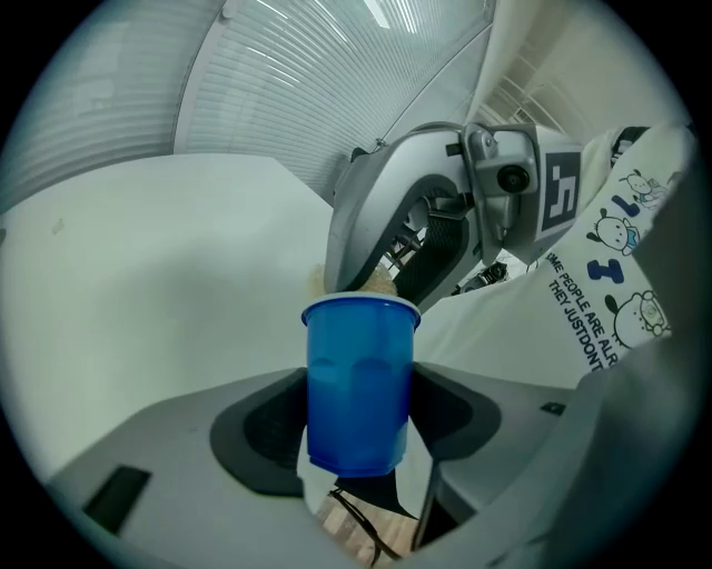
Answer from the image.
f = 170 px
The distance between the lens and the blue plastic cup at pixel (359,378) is 0.079m.
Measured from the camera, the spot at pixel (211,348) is 0.117m away.
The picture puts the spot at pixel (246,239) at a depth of 0.208m.
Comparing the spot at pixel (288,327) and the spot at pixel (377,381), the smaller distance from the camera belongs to the spot at pixel (377,381).
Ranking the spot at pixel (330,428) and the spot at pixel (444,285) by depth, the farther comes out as the spot at pixel (444,285).
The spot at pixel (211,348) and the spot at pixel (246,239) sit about 0.152m from each other.
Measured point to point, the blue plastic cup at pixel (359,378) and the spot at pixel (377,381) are 0.010m apart.
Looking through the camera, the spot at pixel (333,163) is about 0.759m away.
